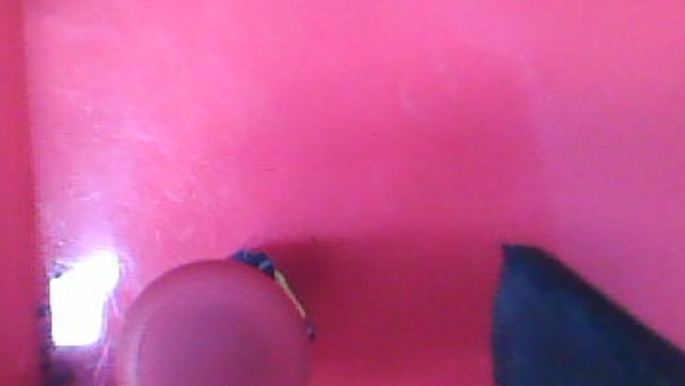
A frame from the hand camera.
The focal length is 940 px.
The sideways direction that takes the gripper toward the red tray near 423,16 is right.
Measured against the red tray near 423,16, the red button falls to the left in the image.
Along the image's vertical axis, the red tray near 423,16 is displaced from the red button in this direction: up.
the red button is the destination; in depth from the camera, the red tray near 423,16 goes closer
